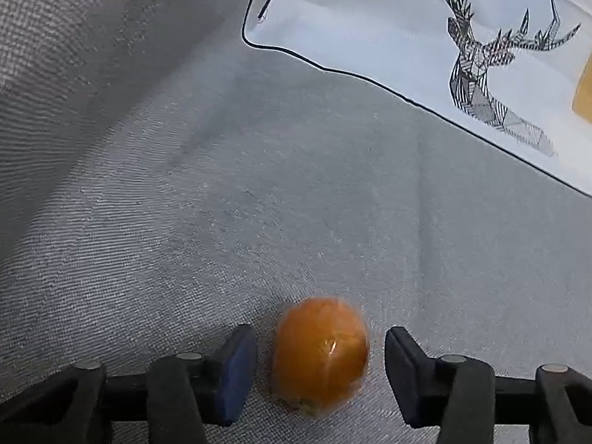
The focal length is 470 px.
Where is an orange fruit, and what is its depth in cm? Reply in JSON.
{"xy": [322, 344], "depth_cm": 14.6}
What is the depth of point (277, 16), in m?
0.352
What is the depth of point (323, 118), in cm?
28.9
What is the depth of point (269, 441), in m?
0.150
